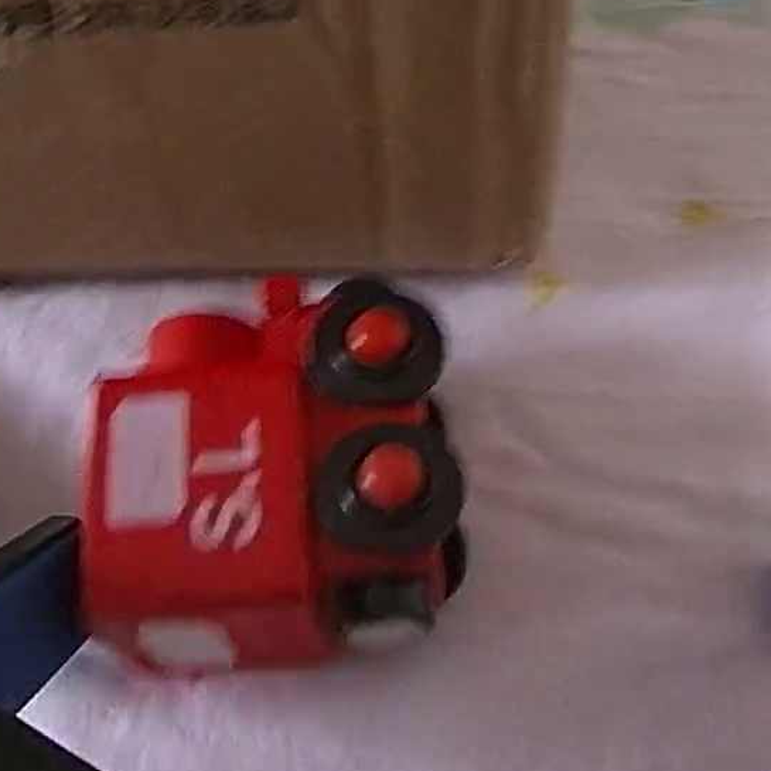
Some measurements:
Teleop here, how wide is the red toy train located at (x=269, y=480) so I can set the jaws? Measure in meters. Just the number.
0.048
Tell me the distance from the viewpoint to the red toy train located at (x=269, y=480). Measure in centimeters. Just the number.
13.0
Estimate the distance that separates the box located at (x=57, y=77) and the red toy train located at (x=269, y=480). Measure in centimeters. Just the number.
6.2
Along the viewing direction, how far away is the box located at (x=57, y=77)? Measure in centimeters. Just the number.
13.6
